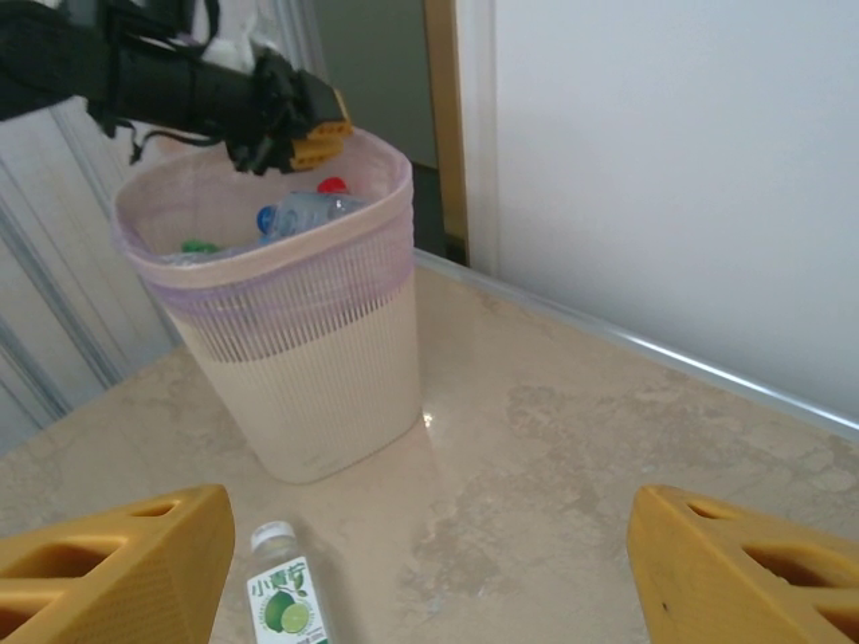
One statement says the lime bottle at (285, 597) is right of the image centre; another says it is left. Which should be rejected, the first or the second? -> the first
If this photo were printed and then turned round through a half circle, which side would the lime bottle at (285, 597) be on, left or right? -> right
